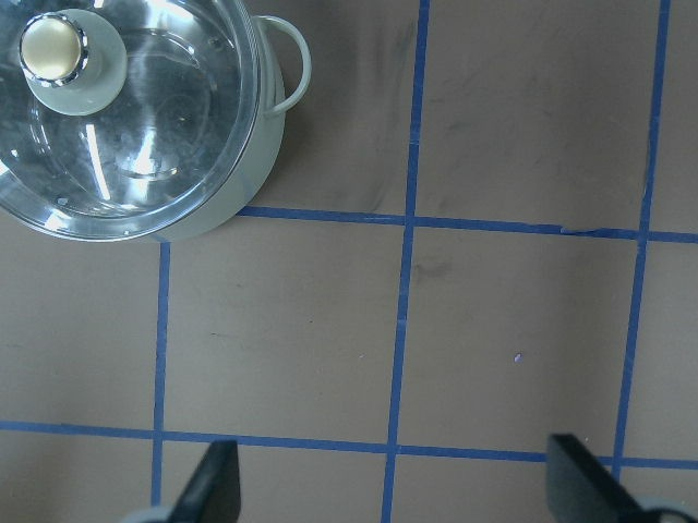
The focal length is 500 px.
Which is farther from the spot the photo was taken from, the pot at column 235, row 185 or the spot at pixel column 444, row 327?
the spot at pixel column 444, row 327
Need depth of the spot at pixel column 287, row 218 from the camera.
around 50.5cm
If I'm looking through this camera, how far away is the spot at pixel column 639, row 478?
around 52.8cm
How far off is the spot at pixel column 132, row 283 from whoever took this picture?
around 51.1cm
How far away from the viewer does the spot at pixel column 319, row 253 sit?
around 50.8cm
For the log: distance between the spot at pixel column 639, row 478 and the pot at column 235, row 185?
around 50.7cm
